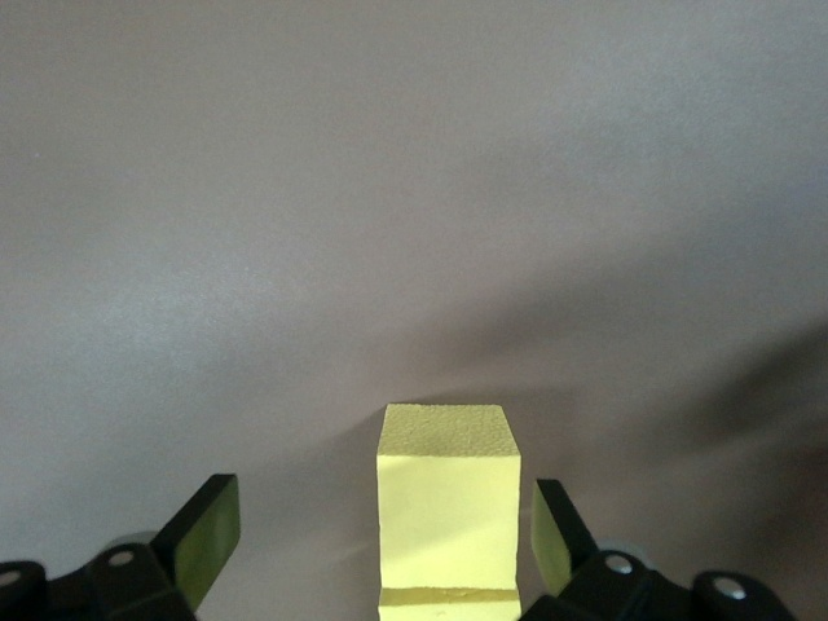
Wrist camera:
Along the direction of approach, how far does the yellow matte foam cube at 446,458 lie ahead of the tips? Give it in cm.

4.3 centimetres

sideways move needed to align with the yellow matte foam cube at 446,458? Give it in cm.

2.2 centimetres right

